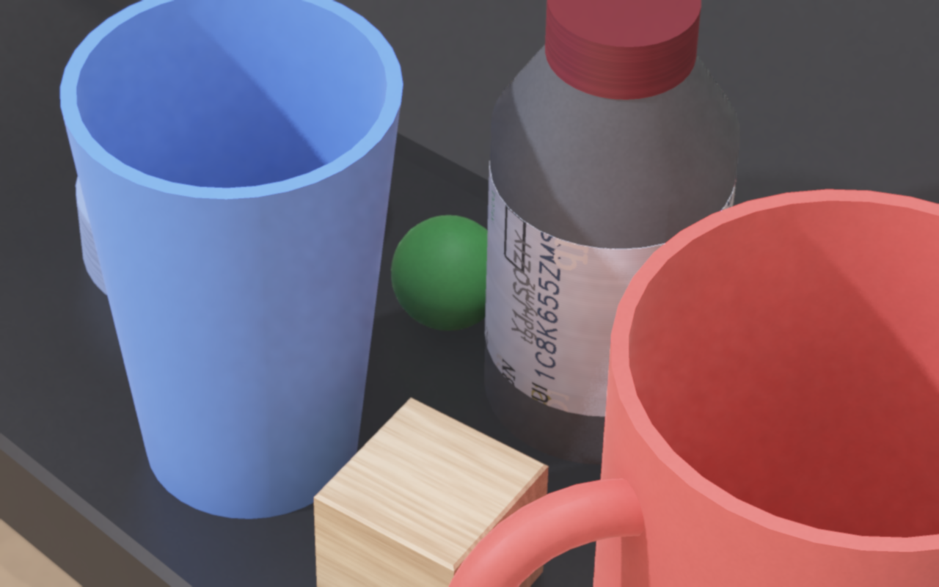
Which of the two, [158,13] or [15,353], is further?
[15,353]

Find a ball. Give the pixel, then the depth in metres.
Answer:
(442, 273), 0.597 metres

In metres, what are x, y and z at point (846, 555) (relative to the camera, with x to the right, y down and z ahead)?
(0.061, 0.042, 0.438)

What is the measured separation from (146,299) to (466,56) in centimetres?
17.1

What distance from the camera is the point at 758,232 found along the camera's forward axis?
49.9 centimetres

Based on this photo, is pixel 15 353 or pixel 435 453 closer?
pixel 435 453

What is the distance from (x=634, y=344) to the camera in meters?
0.484

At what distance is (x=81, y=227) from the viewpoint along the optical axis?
62.1 cm

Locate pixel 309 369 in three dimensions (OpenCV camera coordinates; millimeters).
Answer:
(-32, 15, 542)

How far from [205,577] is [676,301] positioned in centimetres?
12.6

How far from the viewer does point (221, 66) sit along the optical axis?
0.554 meters

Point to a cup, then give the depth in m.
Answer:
(240, 265), 0.513 m

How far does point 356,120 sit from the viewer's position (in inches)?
21.56

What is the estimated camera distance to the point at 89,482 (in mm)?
580

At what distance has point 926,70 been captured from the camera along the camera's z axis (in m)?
0.674

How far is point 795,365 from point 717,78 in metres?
0.159

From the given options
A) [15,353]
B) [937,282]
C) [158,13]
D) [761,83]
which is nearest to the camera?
[937,282]

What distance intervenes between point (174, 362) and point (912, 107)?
216mm

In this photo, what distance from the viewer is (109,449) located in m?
0.587
